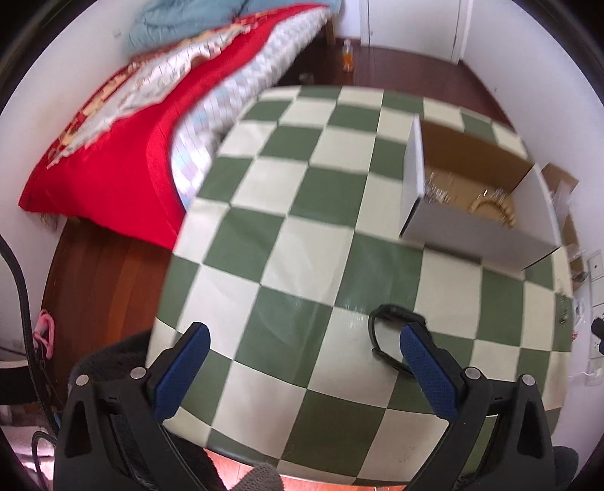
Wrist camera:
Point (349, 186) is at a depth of 25 cm.
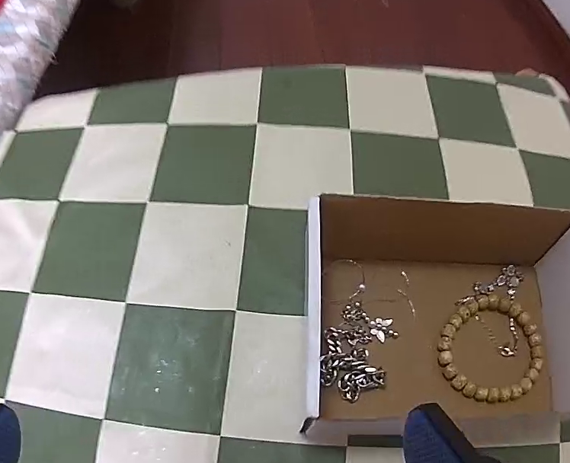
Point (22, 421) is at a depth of 25 cm.
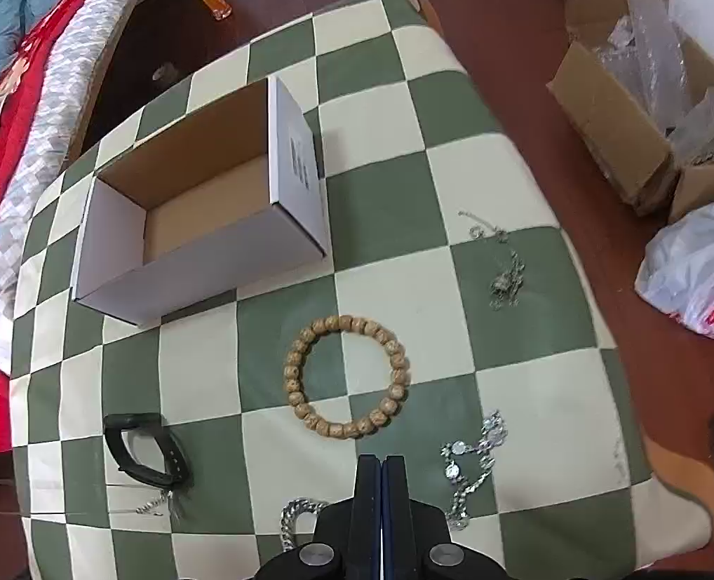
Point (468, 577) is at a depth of 6 cm.
